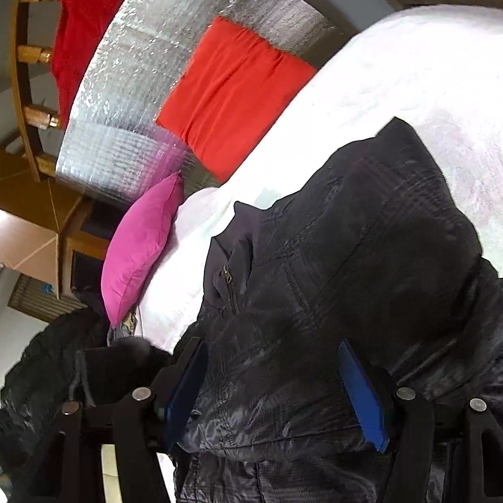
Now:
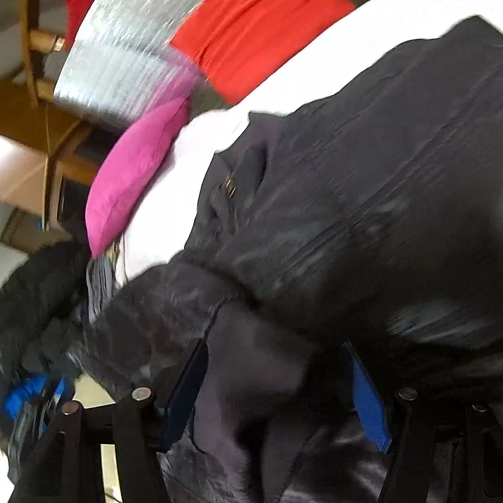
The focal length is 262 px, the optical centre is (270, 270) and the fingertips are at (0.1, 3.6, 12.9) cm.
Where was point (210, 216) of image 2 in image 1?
[215, 296]
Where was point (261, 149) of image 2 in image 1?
[247, 242]
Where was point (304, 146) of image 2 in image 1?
[278, 243]
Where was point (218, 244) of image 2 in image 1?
[223, 321]
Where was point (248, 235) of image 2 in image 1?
[244, 316]
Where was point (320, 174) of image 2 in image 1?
[287, 271]
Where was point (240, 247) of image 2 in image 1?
[238, 326]
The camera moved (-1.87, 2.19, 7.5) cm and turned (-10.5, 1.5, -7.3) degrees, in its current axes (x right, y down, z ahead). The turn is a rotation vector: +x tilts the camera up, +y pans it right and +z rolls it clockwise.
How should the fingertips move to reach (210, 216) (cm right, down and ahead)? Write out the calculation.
In image 1: (215, 296)
Lens distortion: too large to triangulate
Estimated depth ~ 29.7 cm
Right of the camera ~ -7.0 cm
Down from the camera ~ -6.3 cm
Offset = (right, down, depth) - fingertips = (-7.0, -6.3, 29.7) - (0.1, 3.6, 12.9) = (-7.1, -9.9, 16.8) cm
If I closed now, would that point be between the fingertips? no
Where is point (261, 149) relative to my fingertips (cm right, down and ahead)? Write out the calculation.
In image 1: (247, 242)
Lens distortion: too large to triangulate
Estimated depth ~ 24.8 cm
Right of the camera ~ -1.0 cm
Down from the camera ~ -12.4 cm
Offset = (right, down, depth) - fingertips = (-1.0, -12.4, 24.8) - (0.1, 3.6, 12.9) = (-1.1, -16.0, 11.9) cm
If I closed now, would that point be between the fingertips? no
